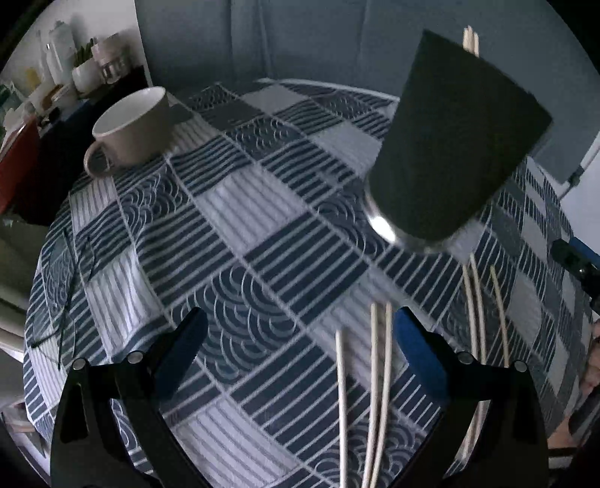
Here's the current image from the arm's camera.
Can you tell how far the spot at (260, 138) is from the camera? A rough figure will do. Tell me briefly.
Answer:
The spot at (260, 138) is at a depth of 248 millimetres.
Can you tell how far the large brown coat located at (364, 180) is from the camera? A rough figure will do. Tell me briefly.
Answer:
This image doesn't seem to have a large brown coat in it.
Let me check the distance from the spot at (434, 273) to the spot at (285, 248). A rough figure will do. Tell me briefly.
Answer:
The distance of the spot at (434, 273) from the spot at (285, 248) is about 135 millimetres.
